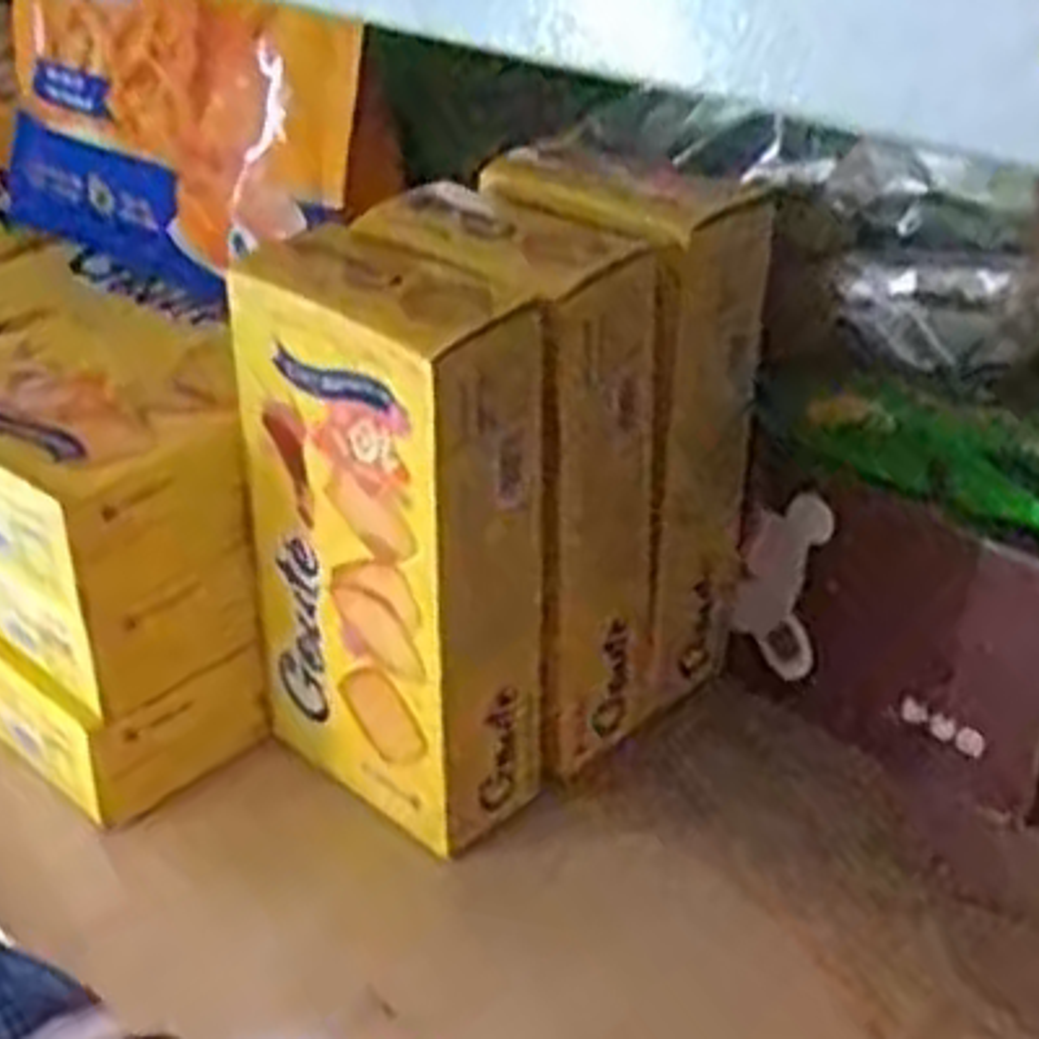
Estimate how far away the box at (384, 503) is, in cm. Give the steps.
Edges: (384, 242), (404, 831)
True size ≈ 23.2 cm
Size in pixels = √((404 - 384)² + (831 - 242)²) = 589 px
Focal length ≈ 1620 px
Distance from the camera = focal length · true size / size in pixels = 1620 · 23.2 / 589 = 63.8 cm
